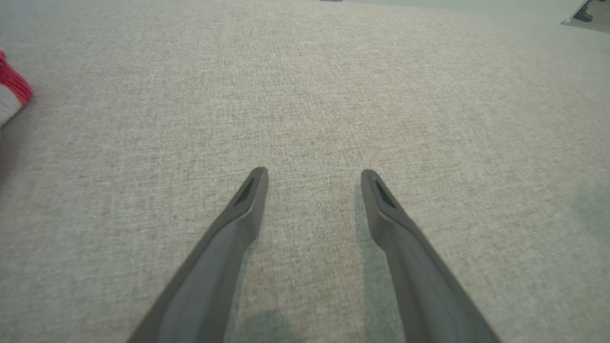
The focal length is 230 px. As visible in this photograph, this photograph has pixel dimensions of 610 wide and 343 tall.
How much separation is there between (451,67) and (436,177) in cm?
11.1

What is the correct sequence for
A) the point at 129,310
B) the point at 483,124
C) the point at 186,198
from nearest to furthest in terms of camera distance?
the point at 129,310, the point at 186,198, the point at 483,124

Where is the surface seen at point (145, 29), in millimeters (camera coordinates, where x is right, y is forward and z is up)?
(-115, 165, 99)

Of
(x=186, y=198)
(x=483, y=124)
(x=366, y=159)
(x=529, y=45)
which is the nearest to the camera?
(x=186, y=198)

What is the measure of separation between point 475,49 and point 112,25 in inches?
11.77

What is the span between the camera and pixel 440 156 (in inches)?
4.80

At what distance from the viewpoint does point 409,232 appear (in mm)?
71

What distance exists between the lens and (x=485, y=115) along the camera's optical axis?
145 millimetres

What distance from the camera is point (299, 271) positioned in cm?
8.6

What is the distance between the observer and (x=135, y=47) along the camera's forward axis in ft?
0.490

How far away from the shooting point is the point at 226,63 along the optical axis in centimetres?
14.8

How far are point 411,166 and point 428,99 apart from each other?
59 mm

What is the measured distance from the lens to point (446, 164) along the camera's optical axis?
0.392 feet

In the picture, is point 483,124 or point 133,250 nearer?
point 133,250

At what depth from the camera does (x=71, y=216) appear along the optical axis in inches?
3.41

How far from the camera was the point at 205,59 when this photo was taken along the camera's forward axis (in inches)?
5.84

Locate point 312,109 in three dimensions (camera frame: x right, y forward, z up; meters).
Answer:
(0.005, 0.131, 0.031)

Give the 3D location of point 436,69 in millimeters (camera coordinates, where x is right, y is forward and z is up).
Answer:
(99, 171, 71)

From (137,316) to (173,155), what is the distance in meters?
0.063

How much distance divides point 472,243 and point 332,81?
114 mm

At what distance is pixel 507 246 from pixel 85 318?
0.537 ft

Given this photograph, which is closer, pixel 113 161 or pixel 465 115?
pixel 113 161
